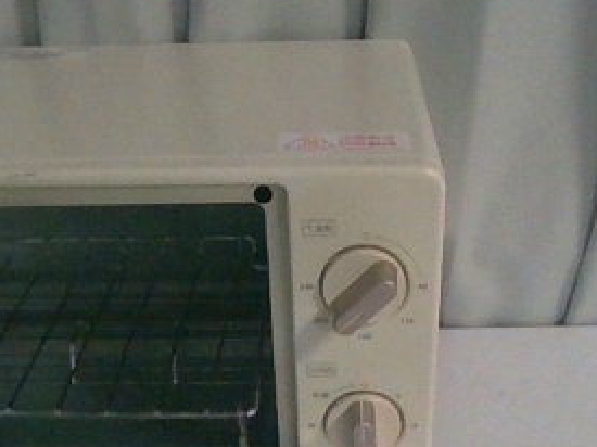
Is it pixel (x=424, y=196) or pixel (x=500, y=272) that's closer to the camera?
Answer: pixel (x=424, y=196)
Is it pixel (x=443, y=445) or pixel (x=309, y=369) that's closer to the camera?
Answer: pixel (x=309, y=369)
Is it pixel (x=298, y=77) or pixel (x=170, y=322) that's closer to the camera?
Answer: pixel (x=298, y=77)
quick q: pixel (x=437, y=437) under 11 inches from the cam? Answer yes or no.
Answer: No.
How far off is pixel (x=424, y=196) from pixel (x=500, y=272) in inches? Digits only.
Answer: 9.9
